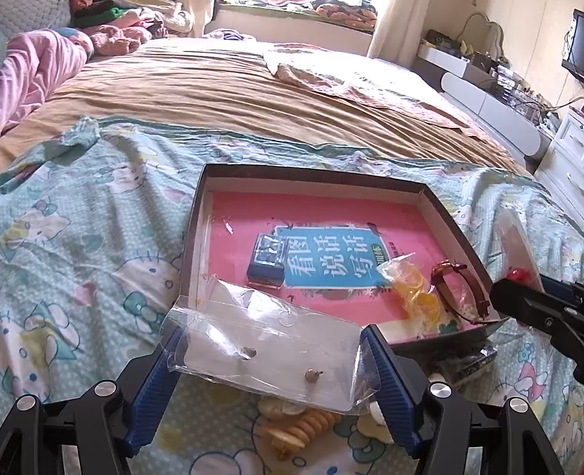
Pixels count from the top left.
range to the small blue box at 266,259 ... 0.247 meters.
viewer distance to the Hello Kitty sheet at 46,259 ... 0.229 meters.
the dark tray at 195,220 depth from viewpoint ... 0.269 meters.
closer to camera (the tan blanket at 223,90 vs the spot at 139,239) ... The spot at 139,239.
